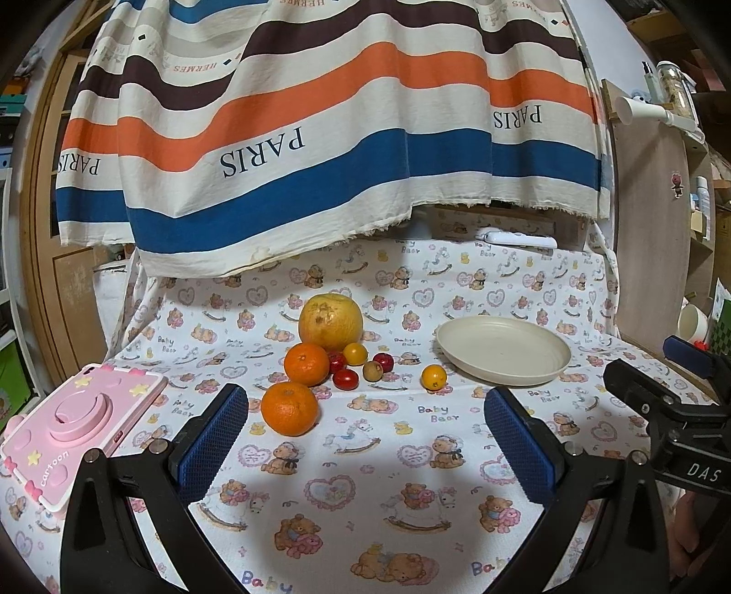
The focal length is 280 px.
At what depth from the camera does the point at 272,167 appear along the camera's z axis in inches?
13.06

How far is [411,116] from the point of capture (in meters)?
0.33

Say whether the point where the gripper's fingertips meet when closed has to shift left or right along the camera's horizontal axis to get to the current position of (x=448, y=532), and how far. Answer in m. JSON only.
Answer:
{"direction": "right", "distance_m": 0.054}

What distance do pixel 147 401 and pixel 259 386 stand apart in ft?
0.47

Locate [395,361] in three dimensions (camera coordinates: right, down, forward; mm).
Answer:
(41, 73, 357)

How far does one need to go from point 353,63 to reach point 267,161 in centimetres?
18.3

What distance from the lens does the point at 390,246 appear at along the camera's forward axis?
414 mm

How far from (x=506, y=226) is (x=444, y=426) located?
1.555 feet

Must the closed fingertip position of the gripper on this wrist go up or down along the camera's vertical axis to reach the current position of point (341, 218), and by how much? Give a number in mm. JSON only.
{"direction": "up", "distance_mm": 143}

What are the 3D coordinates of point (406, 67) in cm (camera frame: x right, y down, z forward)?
(6.2, -34.7, 29.8)

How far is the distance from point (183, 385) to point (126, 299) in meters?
0.24

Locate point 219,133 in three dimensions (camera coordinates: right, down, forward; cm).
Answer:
(-19.3, -23.0, 28.7)

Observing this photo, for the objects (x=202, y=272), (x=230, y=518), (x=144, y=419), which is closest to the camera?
(x=230, y=518)

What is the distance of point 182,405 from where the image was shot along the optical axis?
24.0cm

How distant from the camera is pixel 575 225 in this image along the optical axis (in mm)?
432

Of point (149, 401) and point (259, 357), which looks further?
point (259, 357)

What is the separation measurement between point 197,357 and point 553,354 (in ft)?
1.73

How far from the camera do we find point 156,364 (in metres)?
0.34

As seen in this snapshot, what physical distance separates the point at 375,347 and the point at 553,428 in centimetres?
26.0

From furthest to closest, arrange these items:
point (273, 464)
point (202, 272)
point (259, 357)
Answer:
1. point (259, 357)
2. point (202, 272)
3. point (273, 464)

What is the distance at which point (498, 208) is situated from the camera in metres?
0.56

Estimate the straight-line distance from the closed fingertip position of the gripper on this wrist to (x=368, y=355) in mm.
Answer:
245

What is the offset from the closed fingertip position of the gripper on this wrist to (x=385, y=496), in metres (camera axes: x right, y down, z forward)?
(0.015, 0.099, 0.031)

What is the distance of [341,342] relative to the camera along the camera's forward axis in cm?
35.2

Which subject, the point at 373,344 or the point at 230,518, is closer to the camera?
the point at 230,518

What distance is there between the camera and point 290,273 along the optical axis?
41.9cm

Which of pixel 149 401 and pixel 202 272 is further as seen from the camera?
pixel 202 272
